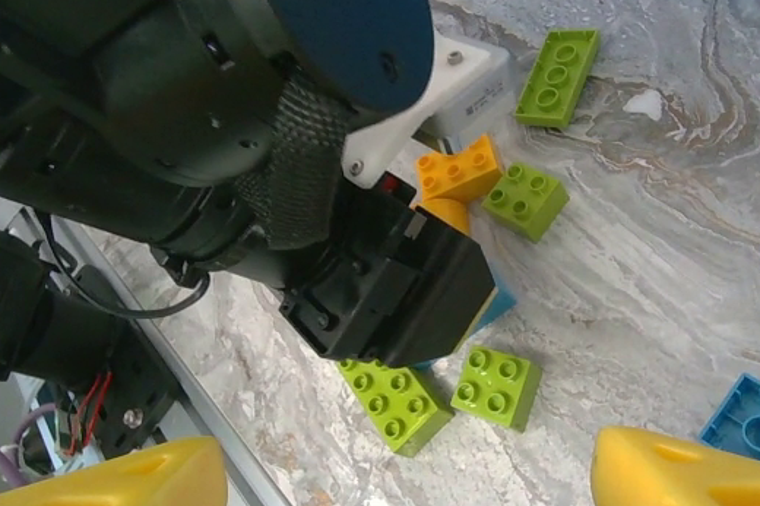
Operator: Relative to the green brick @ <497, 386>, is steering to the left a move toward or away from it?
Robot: Away from
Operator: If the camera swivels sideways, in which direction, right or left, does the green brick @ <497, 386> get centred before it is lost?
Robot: Right
